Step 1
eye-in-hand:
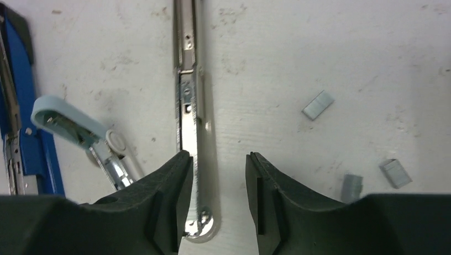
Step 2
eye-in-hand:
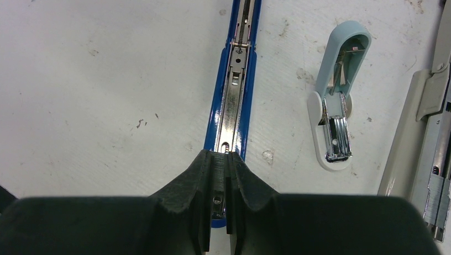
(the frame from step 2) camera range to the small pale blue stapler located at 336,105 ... 19.1 cm
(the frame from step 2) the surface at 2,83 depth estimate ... 21.7 cm
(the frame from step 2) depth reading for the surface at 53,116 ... 21.1 cm
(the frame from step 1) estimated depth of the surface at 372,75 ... 20.7 cm
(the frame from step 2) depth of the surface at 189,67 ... 21.9 cm
